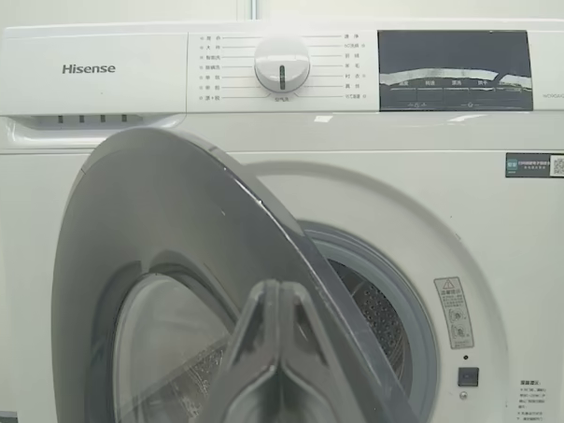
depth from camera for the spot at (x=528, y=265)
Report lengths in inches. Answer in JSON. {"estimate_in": 18.4}
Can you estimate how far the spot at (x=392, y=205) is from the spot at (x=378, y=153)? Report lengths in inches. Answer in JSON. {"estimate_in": 2.2}
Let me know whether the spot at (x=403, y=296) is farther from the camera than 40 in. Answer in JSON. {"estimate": false}
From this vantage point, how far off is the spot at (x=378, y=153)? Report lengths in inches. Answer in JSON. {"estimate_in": 18.2}
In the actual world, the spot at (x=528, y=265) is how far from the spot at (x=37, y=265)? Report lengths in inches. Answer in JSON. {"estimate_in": 20.3}
